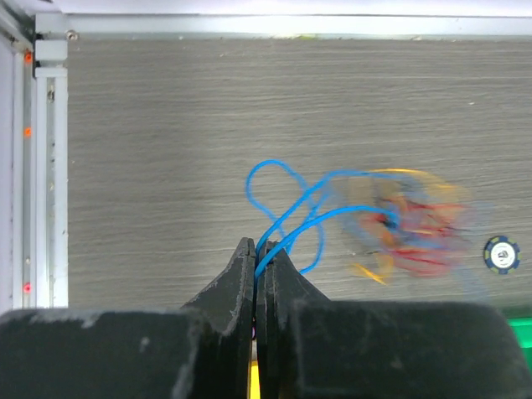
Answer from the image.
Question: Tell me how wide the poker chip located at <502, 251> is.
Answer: Probably around 3.9 cm.

